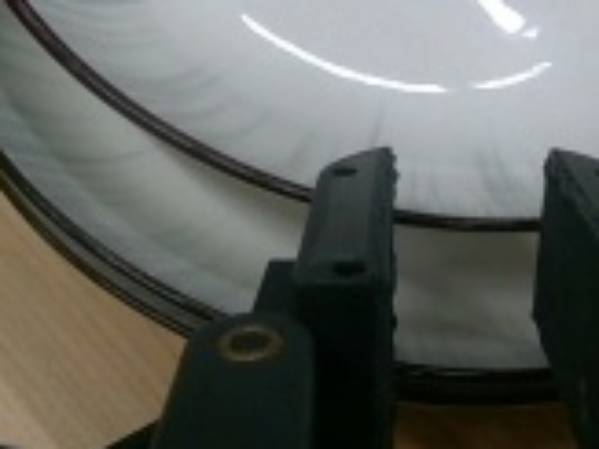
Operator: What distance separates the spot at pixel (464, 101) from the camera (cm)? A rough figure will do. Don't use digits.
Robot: Sixteen centimetres
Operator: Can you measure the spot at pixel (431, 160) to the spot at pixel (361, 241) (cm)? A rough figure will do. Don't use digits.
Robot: Seven centimetres
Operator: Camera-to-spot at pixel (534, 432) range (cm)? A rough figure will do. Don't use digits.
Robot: Fourteen centimetres
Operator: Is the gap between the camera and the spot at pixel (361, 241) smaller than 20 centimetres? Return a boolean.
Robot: True
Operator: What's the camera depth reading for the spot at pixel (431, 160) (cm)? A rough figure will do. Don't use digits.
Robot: Fifteen centimetres
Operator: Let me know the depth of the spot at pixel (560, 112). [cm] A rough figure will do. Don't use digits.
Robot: Sixteen centimetres
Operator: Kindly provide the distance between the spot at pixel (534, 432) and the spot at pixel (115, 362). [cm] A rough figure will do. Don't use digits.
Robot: Seven centimetres
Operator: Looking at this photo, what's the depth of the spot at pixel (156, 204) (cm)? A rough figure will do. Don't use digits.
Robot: Twelve centimetres
